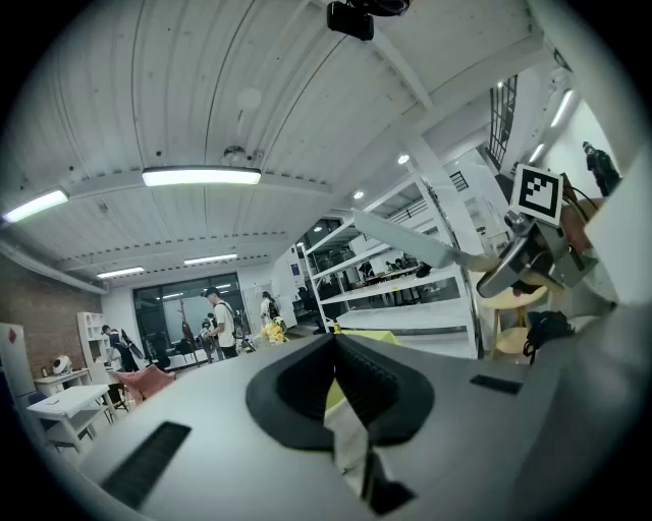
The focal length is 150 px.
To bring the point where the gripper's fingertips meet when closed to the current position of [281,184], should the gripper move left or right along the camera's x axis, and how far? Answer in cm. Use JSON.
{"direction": "left", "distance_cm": 67.0}

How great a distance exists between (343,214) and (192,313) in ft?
25.99

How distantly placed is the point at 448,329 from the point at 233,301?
5.56 meters

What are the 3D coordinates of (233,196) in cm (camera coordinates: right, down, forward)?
(-147.1, -97.3, 205.1)

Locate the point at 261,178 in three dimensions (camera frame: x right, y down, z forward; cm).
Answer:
(-89.8, -107.6, 179.6)

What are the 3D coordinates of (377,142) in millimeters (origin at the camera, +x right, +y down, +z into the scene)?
(676, -1653, 1810)

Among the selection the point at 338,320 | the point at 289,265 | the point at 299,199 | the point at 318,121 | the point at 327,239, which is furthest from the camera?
the point at 289,265

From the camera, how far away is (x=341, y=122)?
143.5cm

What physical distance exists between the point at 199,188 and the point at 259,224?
1.55 meters

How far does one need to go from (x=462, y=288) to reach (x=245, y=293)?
17.284ft

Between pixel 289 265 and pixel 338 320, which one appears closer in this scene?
pixel 338 320

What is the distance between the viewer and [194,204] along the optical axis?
1.79 meters

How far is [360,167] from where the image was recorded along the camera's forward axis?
2.13 m

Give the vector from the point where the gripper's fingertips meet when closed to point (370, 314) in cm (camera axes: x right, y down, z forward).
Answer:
(59.4, 76.1, 204.3)

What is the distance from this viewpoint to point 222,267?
4.54 meters

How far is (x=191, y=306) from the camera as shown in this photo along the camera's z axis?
370.8 centimetres

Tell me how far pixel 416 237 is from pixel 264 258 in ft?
17.94

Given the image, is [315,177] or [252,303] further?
[252,303]

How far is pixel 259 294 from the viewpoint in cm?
477.1

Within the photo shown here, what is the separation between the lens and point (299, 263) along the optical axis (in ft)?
19.63

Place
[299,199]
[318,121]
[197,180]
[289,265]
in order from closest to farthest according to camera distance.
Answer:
1. [197,180]
2. [318,121]
3. [299,199]
4. [289,265]

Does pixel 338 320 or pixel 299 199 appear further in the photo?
pixel 299 199

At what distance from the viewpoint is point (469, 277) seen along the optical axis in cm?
112.6

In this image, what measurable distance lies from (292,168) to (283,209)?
1.06 meters

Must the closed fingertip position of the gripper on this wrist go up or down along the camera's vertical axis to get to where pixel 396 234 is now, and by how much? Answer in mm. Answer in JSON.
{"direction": "up", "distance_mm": 91}

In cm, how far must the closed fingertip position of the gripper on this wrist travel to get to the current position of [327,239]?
200.9

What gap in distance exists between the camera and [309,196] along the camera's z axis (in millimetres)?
2765
